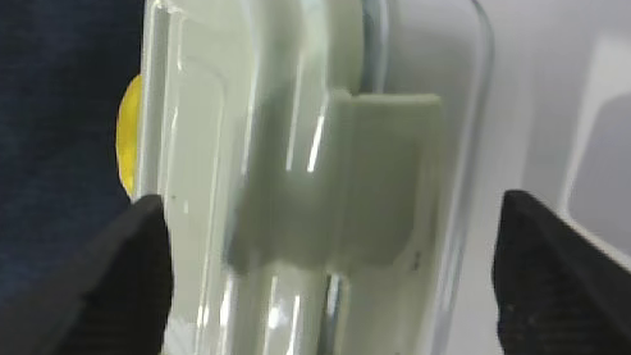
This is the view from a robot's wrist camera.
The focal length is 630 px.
The lunch box seen at (307, 191) is the target. How far do I shift sideways and vertically to align?
0.1 in left / 0.5 in up
